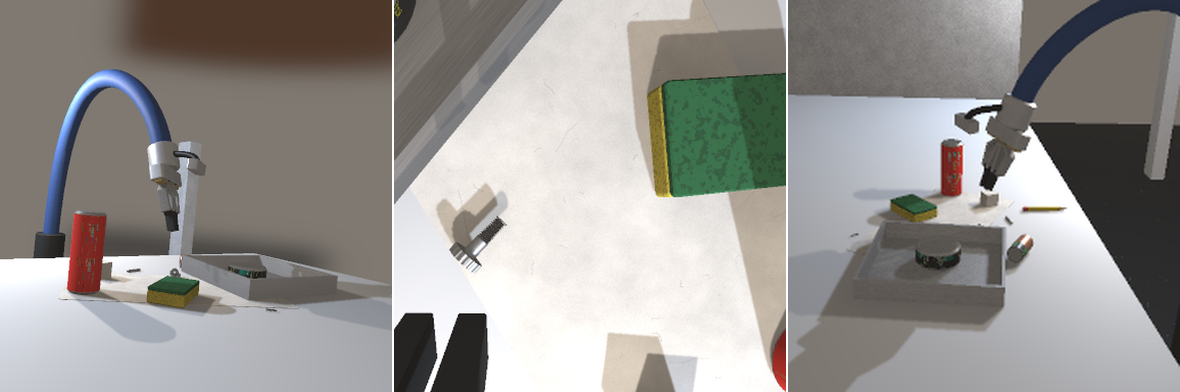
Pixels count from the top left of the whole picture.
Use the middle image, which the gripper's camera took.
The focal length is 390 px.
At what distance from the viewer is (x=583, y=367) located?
0.755 feet

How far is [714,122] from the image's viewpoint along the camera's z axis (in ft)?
0.733

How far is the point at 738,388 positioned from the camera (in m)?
0.257

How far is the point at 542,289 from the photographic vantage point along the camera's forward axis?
0.735 ft

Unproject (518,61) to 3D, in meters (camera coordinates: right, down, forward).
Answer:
(-0.041, -0.076, 0.221)

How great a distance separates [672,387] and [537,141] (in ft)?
0.566

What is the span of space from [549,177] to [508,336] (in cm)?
9.6

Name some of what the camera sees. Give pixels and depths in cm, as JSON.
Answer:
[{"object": "sponge", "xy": [738, 134], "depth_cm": 22.7}, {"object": "bolt", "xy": [476, 246], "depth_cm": 20.1}]

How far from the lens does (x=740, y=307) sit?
0.257m

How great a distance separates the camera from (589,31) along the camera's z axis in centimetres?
23.2

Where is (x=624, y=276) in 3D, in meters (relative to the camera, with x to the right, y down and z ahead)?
(0.020, 0.049, 0.237)

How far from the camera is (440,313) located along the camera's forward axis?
0.687 feet

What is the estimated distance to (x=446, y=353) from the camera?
0.320ft

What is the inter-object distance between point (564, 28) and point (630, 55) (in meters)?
0.042
